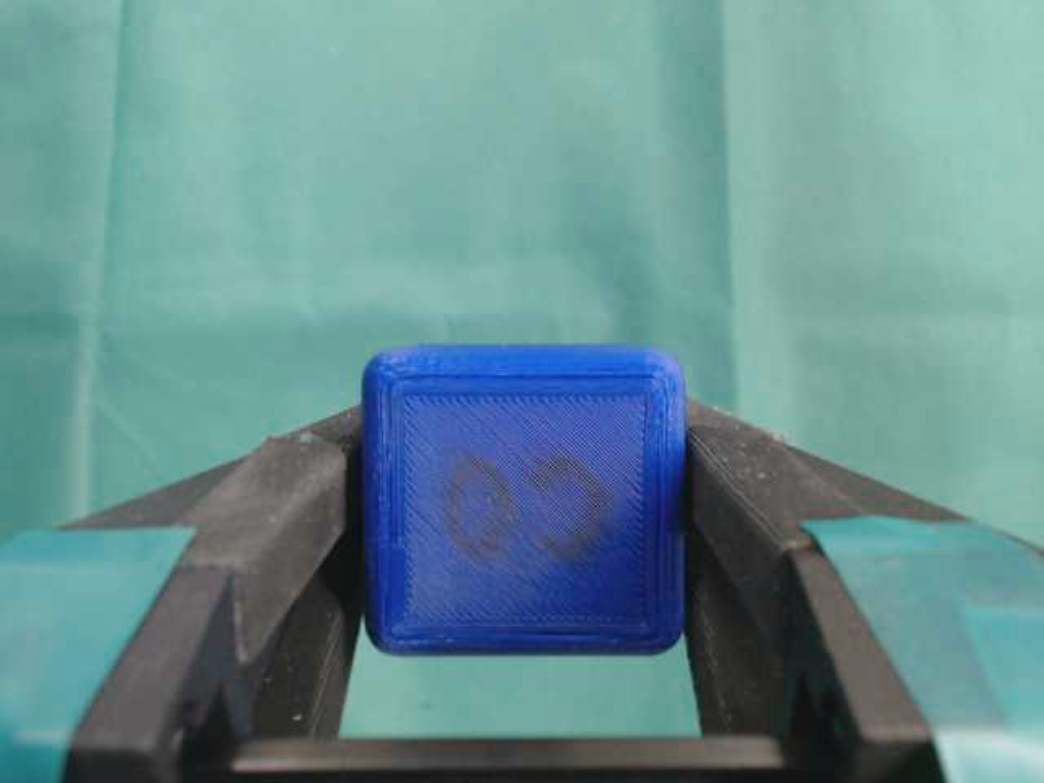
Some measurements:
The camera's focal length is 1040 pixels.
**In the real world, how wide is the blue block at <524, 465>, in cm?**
Just about 4.1 centimeters.

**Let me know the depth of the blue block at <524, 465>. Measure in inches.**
The depth is 5.4 inches.

